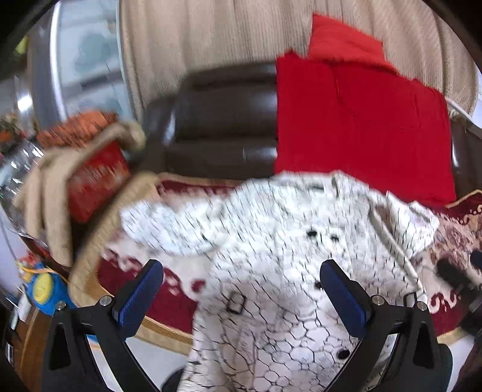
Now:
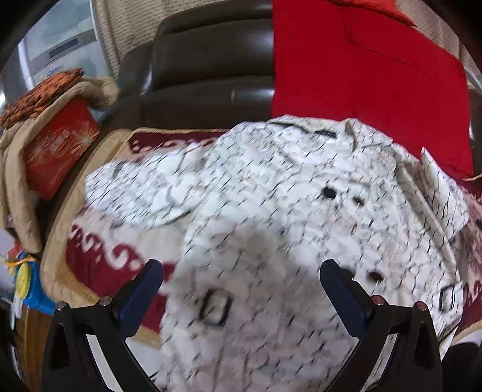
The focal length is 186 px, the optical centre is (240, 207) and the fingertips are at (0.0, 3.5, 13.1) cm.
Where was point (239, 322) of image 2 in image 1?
[250, 313]
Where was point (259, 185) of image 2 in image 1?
[265, 230]
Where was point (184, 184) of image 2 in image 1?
[212, 227]
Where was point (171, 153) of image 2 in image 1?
[199, 201]
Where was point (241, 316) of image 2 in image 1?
[252, 309]
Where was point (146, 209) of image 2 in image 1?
[183, 243]
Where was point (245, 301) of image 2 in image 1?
[254, 300]
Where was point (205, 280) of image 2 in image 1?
[229, 288]
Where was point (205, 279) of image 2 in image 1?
[228, 287]
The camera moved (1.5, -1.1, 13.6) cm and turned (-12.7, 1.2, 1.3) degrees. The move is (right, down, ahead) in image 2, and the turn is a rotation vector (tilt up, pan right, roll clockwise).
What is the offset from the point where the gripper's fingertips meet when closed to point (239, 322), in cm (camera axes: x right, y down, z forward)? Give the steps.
Match in image 1: (250, 313)
Lens distortion: large, but it has little effect on this depth
Without the rotation = (250, 313) rotated by (12.7, -1.2, -1.3) degrees = (247, 264)
Disparity in y = 264 - 322 = -58 px
Pixels from centre = 264 - 207 = 57 px
Depth = (focal length * move down - pixels from centre * move ahead) / disparity = (186 * (-1.1) - 57 * 13.6) / (-58) = (-204.6 - 775.2) / (-58) = -979.8 / (-58) = 16.9 cm
Right of the camera ~ 0.0 cm
Down from the camera ~ 12.1 cm
From the fingertips = (right, down, depth) - fingertips = (0.0, 12.1, 16.9) - (0.0, 3.5, 13.1) = (0.0, 8.6, 3.8) cm
If I closed now, would that point be between the fingertips? no
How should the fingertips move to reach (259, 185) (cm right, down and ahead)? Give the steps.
Match in image 1: (265, 230)
Lens distortion: small
Without the rotation = (265, 230) rotated by (12.7, -1.2, -1.3) degrees = (261, 188)
Disparity in y = 188 - 185 = 3 px, too small to triangulate
Depth by eye ~ 29.4 cm
Right of the camera = (x - centre x) * depth / focal length = (259 - 240) * 29.4 / 186 = 3.0 cm
Down from the camera = (y - centre y) * depth / focal length = (185 - 207) * 29.4 / 186 = -3.5 cm
From the fingertips = (right, down, depth) - fingertips = (3.0, -3.5, 29.4) - (0.0, 3.5, 13.1) = (3.0, -7.0, 16.3) cm
If I closed now, would that point be between the fingertips? no
